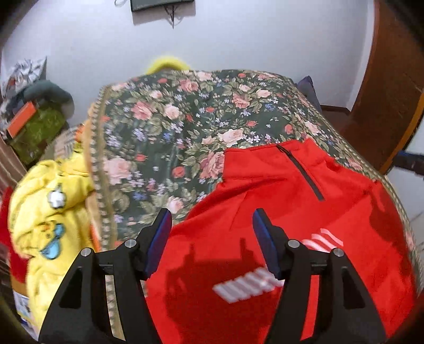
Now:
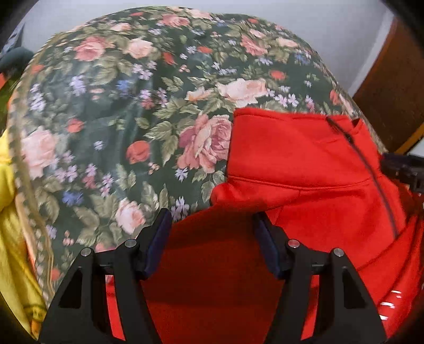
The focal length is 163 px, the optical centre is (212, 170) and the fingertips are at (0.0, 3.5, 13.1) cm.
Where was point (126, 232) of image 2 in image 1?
[172, 214]
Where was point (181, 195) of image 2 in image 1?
[203, 190]
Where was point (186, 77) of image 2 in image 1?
[201, 129]
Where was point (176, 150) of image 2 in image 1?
[199, 170]
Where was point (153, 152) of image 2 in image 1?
[187, 172]
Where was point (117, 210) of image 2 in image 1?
[167, 202]
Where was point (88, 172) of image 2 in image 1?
[150, 182]
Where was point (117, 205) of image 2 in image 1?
[167, 200]
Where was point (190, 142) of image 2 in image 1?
[206, 165]
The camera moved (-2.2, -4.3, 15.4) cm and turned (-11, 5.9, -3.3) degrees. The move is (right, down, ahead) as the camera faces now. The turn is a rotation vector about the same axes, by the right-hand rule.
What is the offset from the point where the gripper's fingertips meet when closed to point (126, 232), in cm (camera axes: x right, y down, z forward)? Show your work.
Match in image 1: (172, 214)
Lens distortion: too large to triangulate
Depth ≈ 14.1 cm
Right of the camera ≈ -8.9 cm
Down from the camera ≈ 6.4 cm
Offset = (right, down, depth) - fingertips = (-8.9, 6.4, 14.1) - (0.0, 3.5, 13.1) = (-8.9, 2.9, 1.0) cm
Would closing now pinch that exact spot? no
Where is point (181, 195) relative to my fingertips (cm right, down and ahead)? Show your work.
Match in image 1: (203, 190)
Lens distortion: small
Without the rotation = (203, 190) rotated by (11, -5.9, 3.3) degrees = (186, 158)
Disparity in y = 158 - 195 = -37 px
Pixels from centre = 158 - 170 = -12 px
Depth = (focal length * move down - pixels from centre * move ahead) / disparity = (163 * (-4.3) - (-12) * 15.4) / (-37) = (-700.9 - (-184.8)) / (-37) = -516.1 / (-37) = 13.9 cm
Right of the camera = (x - centre x) * depth / focal length = (181 - 212) * 13.9 / 163 = -2.6 cm
Down from the camera = (y - centre y) * depth / focal length = (195 - 170) * 13.9 / 163 = 2.1 cm
Offset = (right, down, depth) - fingertips = (-2.6, 2.1, 13.9) - (0.0, 3.5, 13.1) = (-2.6, -1.4, 0.8) cm
Would closing now pinch that exact spot? maybe
